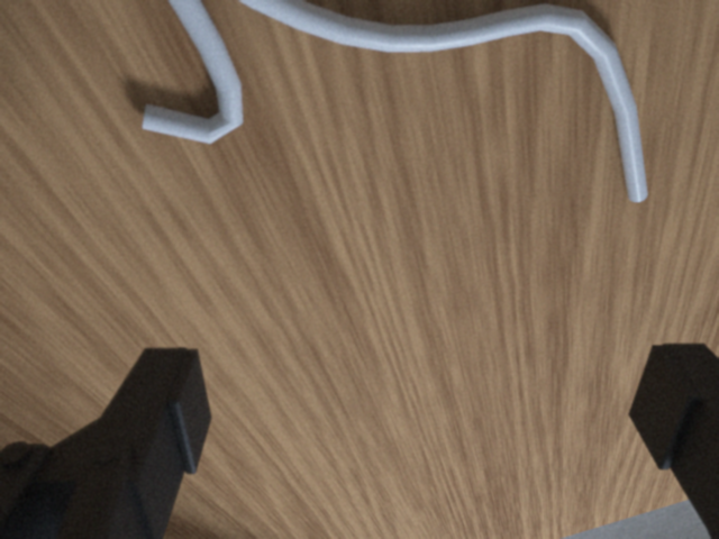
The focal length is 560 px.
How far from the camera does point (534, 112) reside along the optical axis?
0.151 m

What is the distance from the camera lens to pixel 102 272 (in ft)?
0.523

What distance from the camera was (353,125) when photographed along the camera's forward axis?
143 millimetres

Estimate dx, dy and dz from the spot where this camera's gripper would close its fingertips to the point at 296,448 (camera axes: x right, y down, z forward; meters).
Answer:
(-0.042, 0.053, 0.120)

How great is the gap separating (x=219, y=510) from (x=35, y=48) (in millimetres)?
223

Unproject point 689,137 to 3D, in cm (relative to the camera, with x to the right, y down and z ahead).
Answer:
(9.9, -3.9, 16.7)

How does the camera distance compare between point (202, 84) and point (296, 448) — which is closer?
point (202, 84)

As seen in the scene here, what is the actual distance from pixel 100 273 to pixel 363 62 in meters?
0.094

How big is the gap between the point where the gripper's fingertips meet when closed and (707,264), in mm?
148

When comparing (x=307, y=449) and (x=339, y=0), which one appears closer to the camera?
(x=339, y=0)

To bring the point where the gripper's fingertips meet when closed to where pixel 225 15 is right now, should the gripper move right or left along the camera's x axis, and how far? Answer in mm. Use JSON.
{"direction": "left", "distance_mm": 43}

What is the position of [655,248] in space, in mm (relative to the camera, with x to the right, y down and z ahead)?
(105, -7, 199)

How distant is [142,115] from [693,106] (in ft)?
0.490

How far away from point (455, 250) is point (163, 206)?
0.295ft

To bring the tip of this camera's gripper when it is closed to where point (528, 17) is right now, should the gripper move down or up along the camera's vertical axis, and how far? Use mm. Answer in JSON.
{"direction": "up", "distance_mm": 82}

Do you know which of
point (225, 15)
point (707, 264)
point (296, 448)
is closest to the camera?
point (225, 15)

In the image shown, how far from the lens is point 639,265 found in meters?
0.204

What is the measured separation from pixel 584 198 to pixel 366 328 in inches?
3.31

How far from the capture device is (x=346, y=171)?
0.152m

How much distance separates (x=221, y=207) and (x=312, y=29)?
0.179ft

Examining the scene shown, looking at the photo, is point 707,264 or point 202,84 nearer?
point 202,84

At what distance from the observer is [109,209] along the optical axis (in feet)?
0.479

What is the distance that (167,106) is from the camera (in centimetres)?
13.0

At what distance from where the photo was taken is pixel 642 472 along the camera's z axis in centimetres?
33.9

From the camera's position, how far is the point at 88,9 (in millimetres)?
114

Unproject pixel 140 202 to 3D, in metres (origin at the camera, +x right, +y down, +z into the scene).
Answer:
(-0.057, -0.018, 0.146)

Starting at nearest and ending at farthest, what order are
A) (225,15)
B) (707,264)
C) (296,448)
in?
(225,15)
(707,264)
(296,448)
